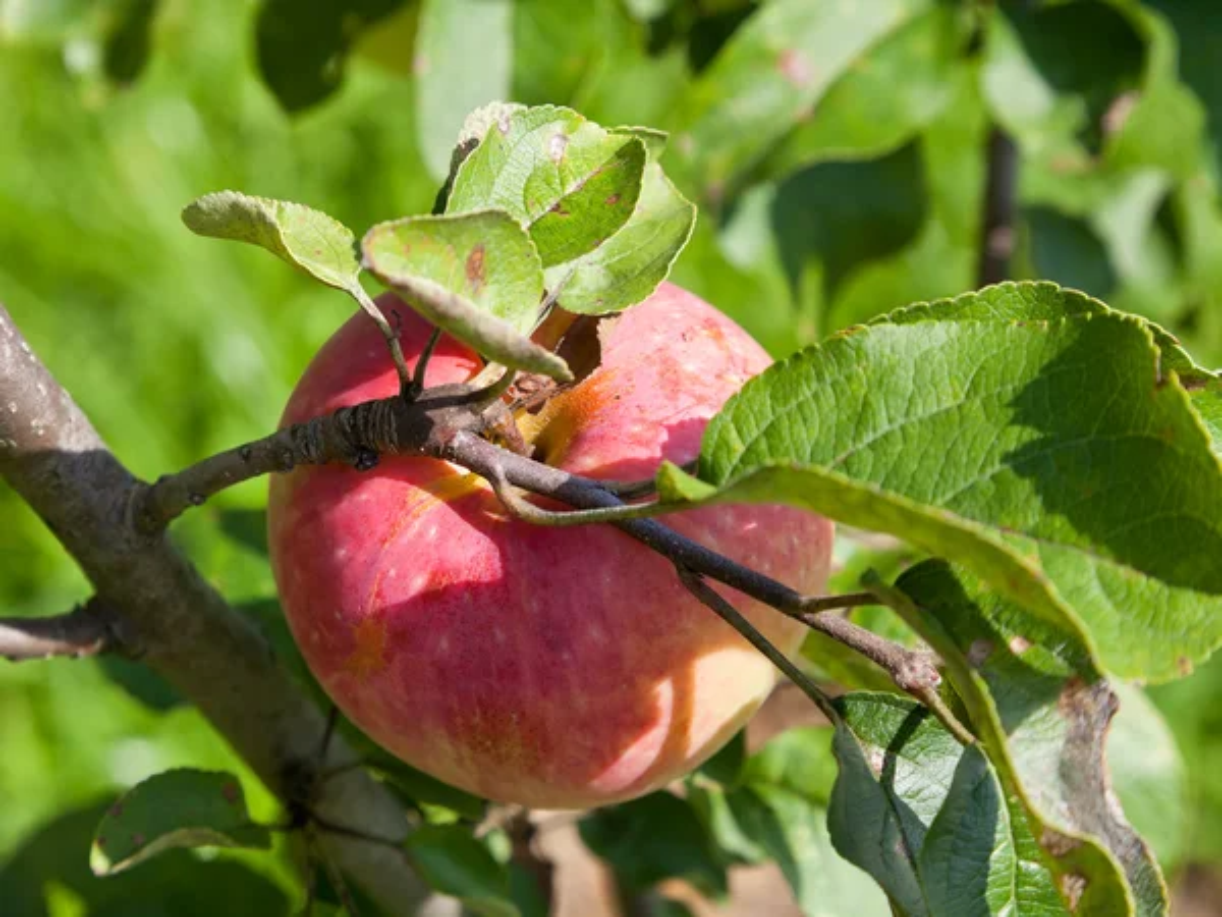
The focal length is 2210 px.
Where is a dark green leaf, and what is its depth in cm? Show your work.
Location: (469, 282)
Edges: (383, 223), (569, 373)
Apparent size = √((569 − 383)² + (373 − 223)²) = 239 px
Real size ≈ 2.9 cm
Distance = focal length × real size ÷ apparent size = 2210 × 2.9 ÷ 239 = 26.8 cm
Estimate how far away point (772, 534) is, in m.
0.320
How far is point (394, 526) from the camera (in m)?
0.317
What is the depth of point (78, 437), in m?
0.332
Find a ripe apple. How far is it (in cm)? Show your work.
Location: (534, 598)
Edges: (282, 594), (827, 553)
Apparent size = √((827 − 282)² + (594 − 553)²) = 547 px
Real size ≈ 7.9 cm
Distance = focal length × real size ÷ apparent size = 2210 × 7.9 ÷ 547 = 31.9 cm
